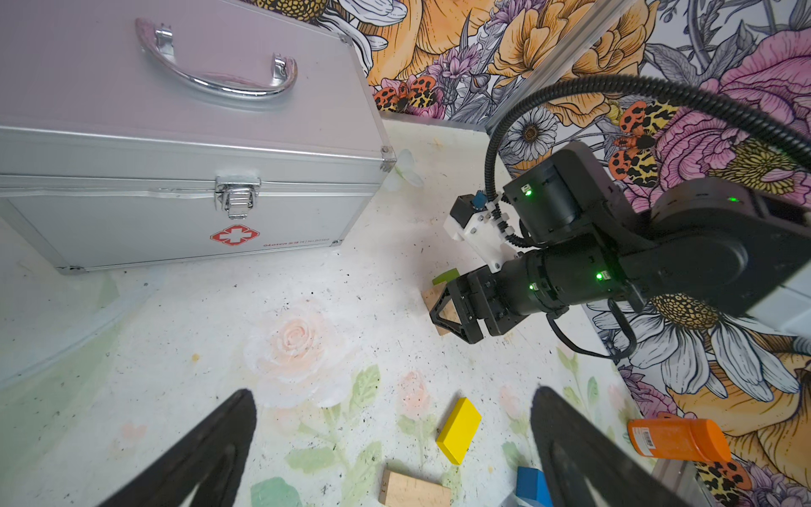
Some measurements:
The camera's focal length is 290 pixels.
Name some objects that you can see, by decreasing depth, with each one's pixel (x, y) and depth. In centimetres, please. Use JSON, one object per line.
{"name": "orange pill bottle", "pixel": [670, 436], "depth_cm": 44.6}
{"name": "blue block", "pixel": [532, 487], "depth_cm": 33.7}
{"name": "yellow block", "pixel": [455, 438], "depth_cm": 32.5}
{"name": "silver first aid box", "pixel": [134, 132], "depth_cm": 15.9}

